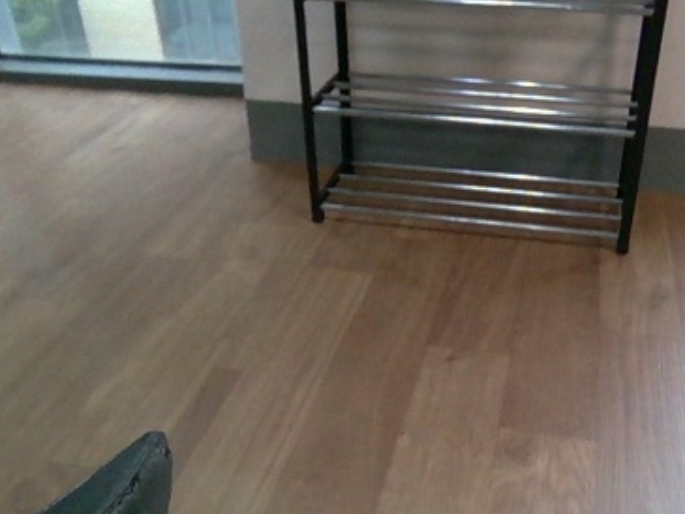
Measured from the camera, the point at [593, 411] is 0.829 m away.
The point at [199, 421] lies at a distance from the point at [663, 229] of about 0.796 m.
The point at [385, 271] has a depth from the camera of 1.118 m.
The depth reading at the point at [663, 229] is 1.188 m.
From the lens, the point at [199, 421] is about 0.864 m away.
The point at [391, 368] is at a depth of 0.920 m.
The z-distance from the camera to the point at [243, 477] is 0.785 m.
